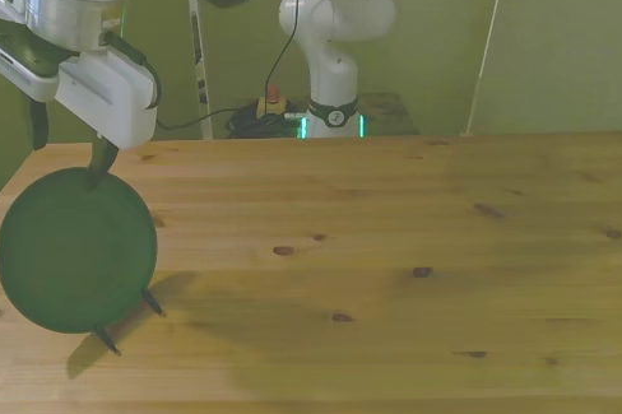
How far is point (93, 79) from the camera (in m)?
0.45
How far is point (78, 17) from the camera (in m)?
0.41
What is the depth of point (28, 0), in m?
0.41
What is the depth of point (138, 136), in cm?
46.8
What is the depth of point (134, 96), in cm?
43.6
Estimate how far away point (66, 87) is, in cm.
47.7
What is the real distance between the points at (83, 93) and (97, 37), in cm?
6.1
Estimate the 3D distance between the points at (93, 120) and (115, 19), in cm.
9.8
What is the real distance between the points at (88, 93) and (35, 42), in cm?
8.0
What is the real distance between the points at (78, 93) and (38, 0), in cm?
9.2
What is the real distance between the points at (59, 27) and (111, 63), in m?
0.05
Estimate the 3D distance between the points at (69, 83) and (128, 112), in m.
0.08
